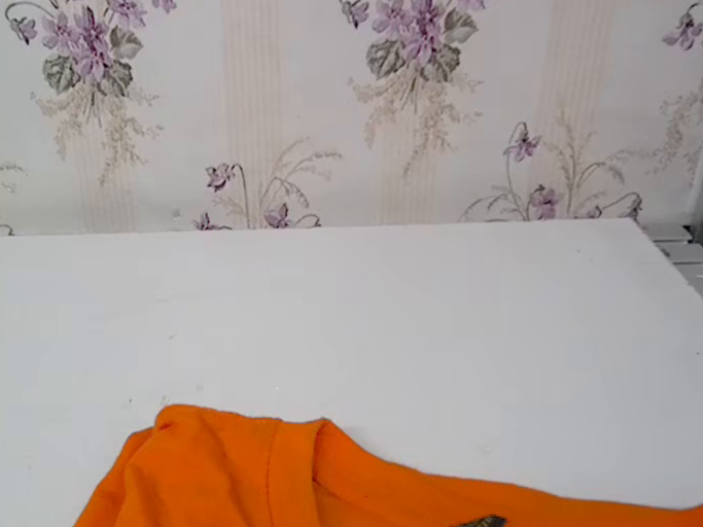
Q1. Please tell me the depth of pixel (634, 185) as seen from the camera. No need to be exact.
A1. 54 centimeters

Q2. How far back from the lens is pixel (68, 511)? No need to be exact.
A2. 26 centimeters

Q3. Tell me the distance from the viewpoint to pixel (9, 221). No need to be exact.
A3. 49 centimeters

Q4. Give me the difference in range between pixel (691, 334) and pixel (208, 495), the first being farther. No need to be exact.
A4. 14 centimeters

Q5. In this picture, how far from the camera is pixel (197, 274)? No need to be exact.
A5. 42 centimeters

Q6. What's the camera depth reading for pixel (4, 114)? No need to be exact.
A6. 47 centimeters

Q7. Not the pixel distance, the real one: how far is pixel (691, 334) from pixel (197, 274)? No need to be exact.
A7. 27 centimeters

